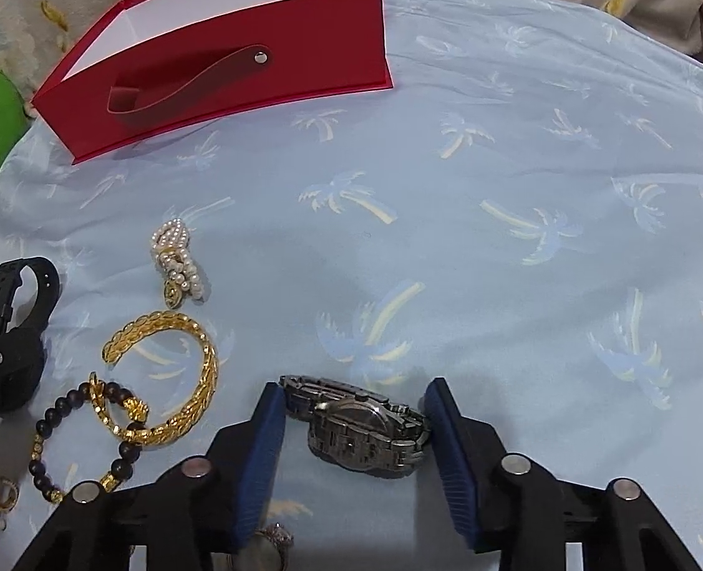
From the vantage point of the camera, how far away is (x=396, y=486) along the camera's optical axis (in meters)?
0.108

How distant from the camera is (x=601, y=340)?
5.05 inches

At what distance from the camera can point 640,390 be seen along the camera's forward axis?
0.112 meters

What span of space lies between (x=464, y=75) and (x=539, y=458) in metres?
0.306

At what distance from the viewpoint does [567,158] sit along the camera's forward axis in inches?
8.12

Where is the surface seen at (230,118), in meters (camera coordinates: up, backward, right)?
(0.138, -0.288, -0.100)

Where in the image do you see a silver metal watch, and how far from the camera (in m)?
(364, 428), 0.109 m

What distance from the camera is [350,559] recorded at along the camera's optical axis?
0.095 m

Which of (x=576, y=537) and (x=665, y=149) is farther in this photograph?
(x=665, y=149)

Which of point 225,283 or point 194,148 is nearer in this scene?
point 225,283

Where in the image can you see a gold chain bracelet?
(166,371)

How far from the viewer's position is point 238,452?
85mm

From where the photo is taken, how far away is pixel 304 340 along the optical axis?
146 mm

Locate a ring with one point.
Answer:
(261,558)

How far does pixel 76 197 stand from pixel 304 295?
0.800ft

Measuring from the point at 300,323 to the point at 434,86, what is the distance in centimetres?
23.6

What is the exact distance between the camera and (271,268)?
17.3 centimetres

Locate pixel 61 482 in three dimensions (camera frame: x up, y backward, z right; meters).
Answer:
(-0.082, -0.114, -0.124)

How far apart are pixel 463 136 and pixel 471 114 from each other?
0.036 meters

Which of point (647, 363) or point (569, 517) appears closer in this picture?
point (569, 517)

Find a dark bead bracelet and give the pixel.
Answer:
[85, 440]
